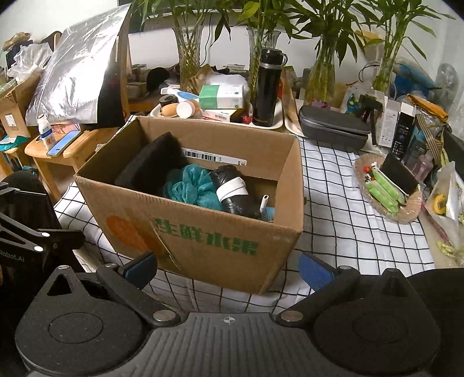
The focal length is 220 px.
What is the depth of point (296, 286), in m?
0.313
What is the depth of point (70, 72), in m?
0.582
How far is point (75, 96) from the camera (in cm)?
59.8
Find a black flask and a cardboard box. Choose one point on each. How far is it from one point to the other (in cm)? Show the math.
Black flask: pixel (273, 60), depth ≈ 47.1 cm
Cardboard box: pixel (223, 249), depth ≈ 22.1 cm
Offset in the image plane ≈ 43.3 cm
Depth offset = 47.1 − 22.1 = 25.0 cm
Total distance = √(offset in the image plane² + depth offset²) = √(43.3² + 25.0²) = 50.0 cm
